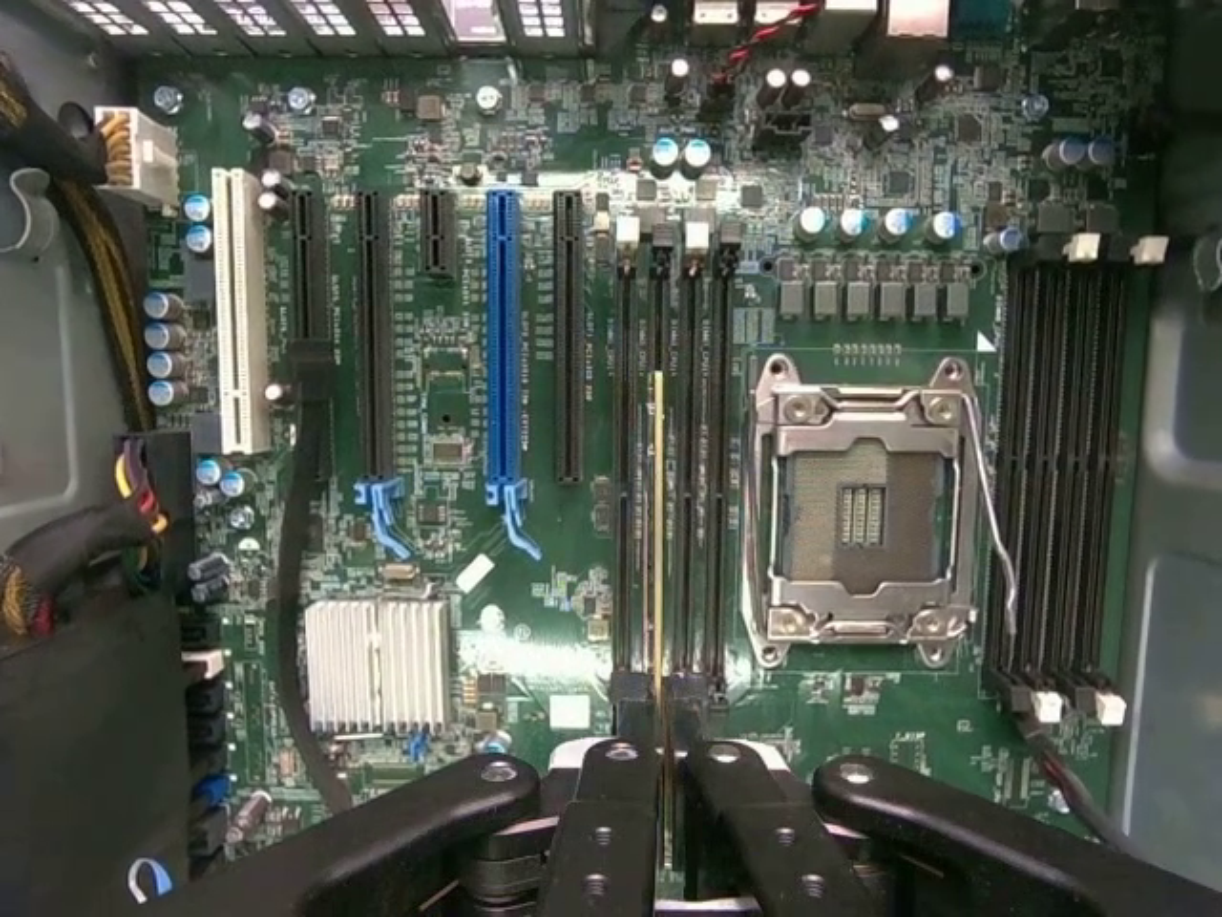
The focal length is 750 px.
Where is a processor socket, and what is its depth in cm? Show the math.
Position in the image: (860, 482)
Opposite edges: (858, 643), (864, 387)
Apparent size = √((864 - 858)² + (643 - 387)²) = 256 px
Actual size ≈ 8.3 cm
Depth = focal length · actual size / apparent size = 750 · 8.3 / 256 = 24.3 cm
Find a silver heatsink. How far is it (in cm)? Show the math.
Position in the image: (375, 654)
Opposite edges: (309, 667), (448, 664)
Apparent size = √((448 - 309)² + (667 - 664)²) = 139 px
Actual size ≈ 4.5 cm
Depth = focal length · actual size / apparent size = 750 · 4.5 / 139 = 24.3 cm
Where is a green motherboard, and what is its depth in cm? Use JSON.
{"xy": [863, 316], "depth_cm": 23.8}
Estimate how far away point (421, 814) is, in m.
0.09
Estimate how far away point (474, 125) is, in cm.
23.4
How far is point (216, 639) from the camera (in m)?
0.25
